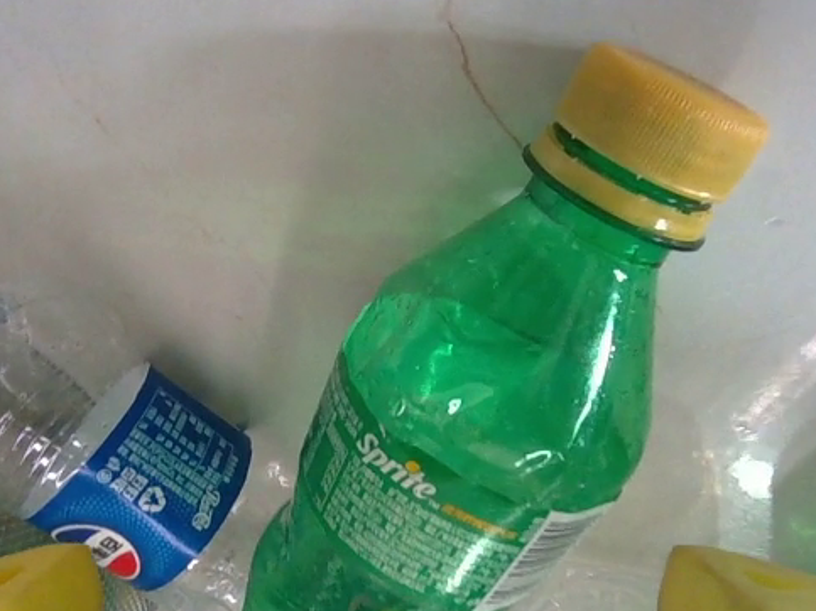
Q: If a vertical line is drawn on the image halfway between the yellow cap @ (673, 130) and the bottle @ (482, 422), is the yellow cap @ (673, 130) to its left or right?
A: right
Q: Is the yellow cap @ (673, 130)'s pixel x-coordinate less than half the image width?
A: no
